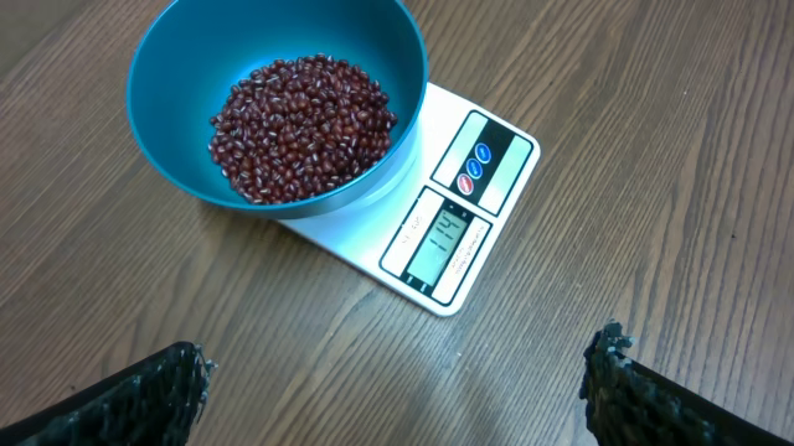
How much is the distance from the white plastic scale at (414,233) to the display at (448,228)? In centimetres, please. 2.4 cm
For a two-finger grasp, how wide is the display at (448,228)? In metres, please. 0.020 m
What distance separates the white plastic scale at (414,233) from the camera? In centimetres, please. 27.7 cm
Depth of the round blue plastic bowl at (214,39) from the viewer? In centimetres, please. 26.5 cm
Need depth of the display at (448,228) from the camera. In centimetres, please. 28.0 cm
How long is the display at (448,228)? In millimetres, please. 50 mm
